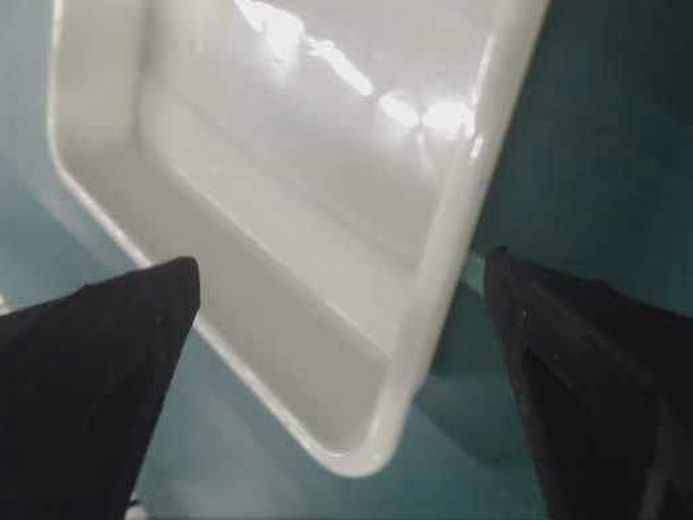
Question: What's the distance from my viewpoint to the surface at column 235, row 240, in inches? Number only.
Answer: 15.1

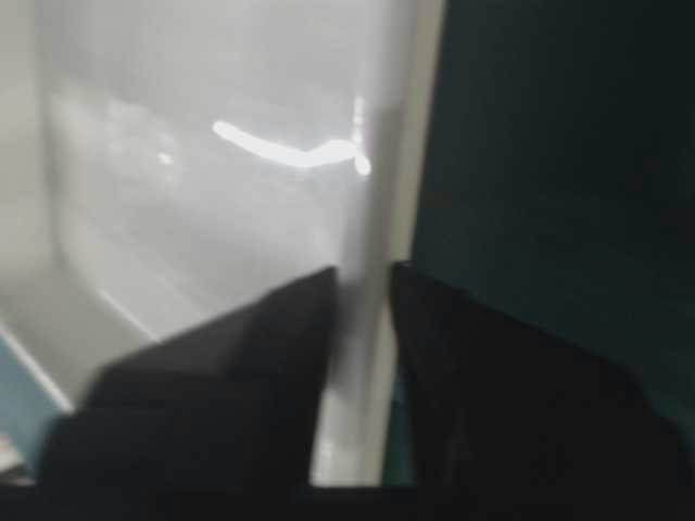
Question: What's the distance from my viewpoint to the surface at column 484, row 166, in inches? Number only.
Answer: 5.9

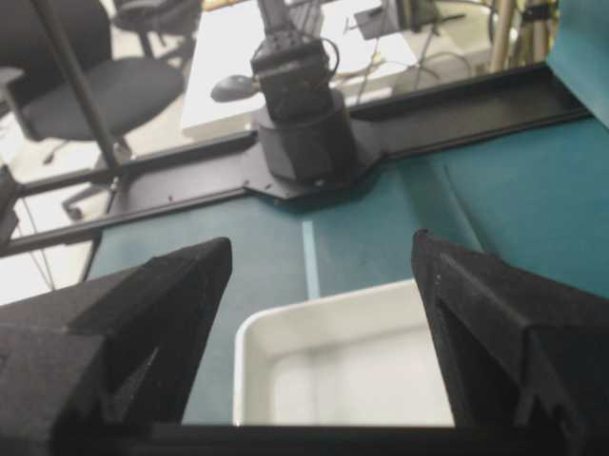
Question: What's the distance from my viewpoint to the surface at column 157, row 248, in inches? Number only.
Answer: 31.9

